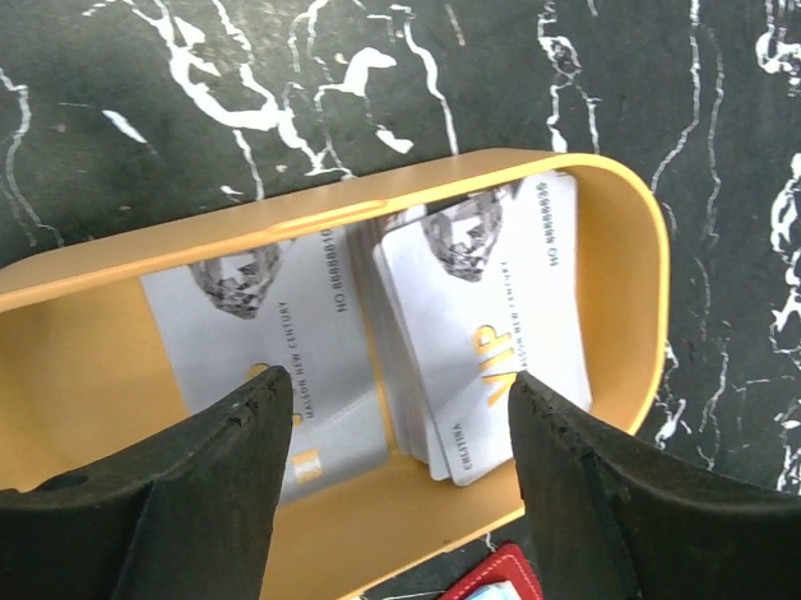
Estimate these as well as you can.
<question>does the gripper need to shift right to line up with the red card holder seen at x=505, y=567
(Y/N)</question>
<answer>Y</answer>
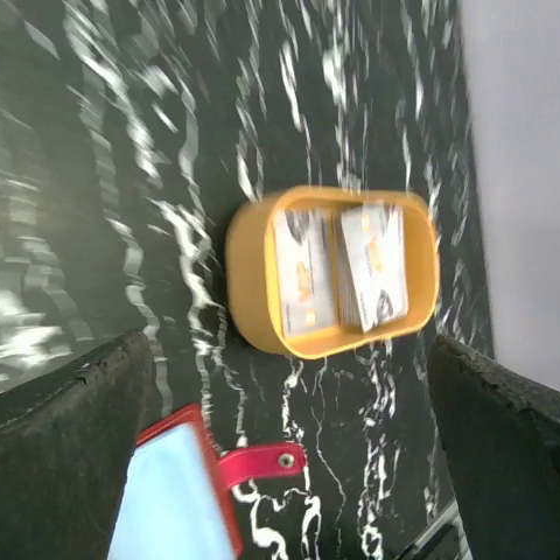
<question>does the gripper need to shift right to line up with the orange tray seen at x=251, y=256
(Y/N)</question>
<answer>N</answer>
